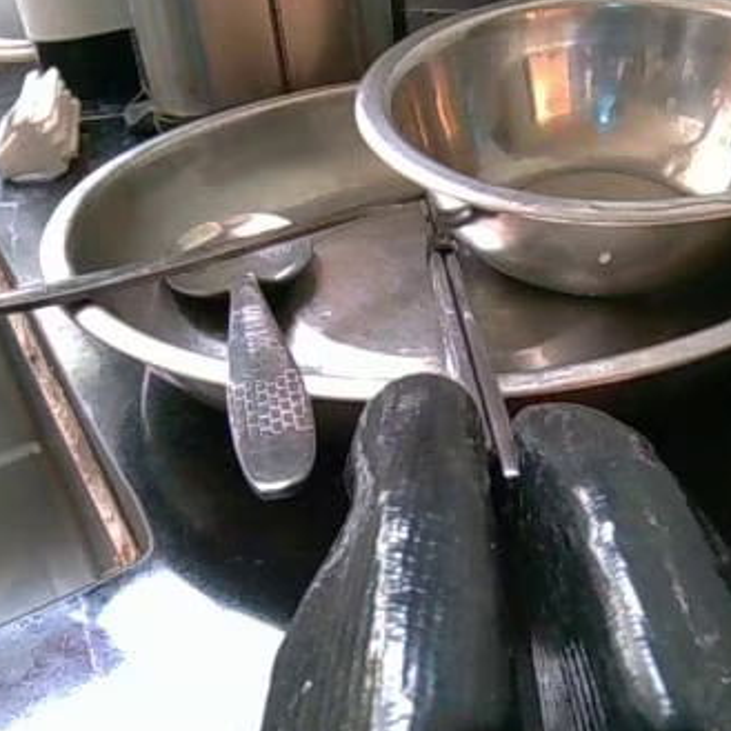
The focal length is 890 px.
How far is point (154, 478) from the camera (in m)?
0.190
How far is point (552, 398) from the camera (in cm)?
15.3
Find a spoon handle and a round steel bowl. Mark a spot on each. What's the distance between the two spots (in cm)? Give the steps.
Spoon handle: pixel (269, 409), depth: about 16.6 cm
Round steel bowl: pixel (625, 132), depth: about 24.7 cm
Offset across the image: about 11.7 cm
Depth offset = 24.7 - 16.6 = 8.1 cm
Total distance = sqrt(offset across the image^2 + depth offset^2) = sqrt(11.7^2 + 8.1^2) = 14.2 cm
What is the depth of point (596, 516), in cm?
7.2
